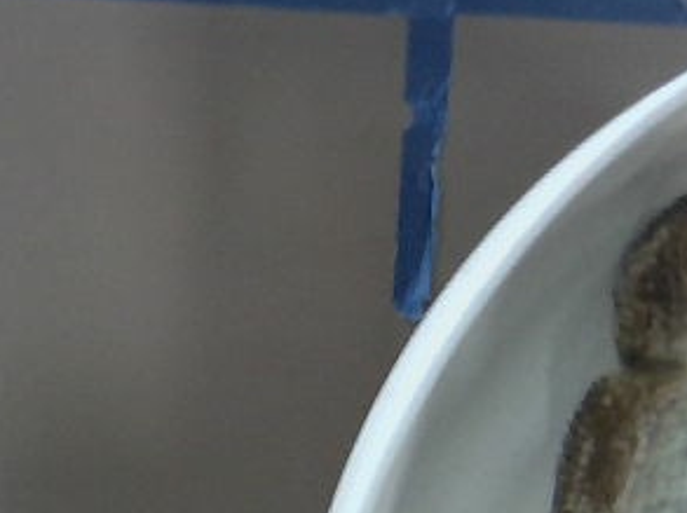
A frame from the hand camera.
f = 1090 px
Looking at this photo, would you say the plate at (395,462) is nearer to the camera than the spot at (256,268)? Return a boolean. True
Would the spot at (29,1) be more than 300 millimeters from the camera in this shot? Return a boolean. False
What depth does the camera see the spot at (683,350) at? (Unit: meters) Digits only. 0.173
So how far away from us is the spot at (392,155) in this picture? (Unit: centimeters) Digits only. 21.8
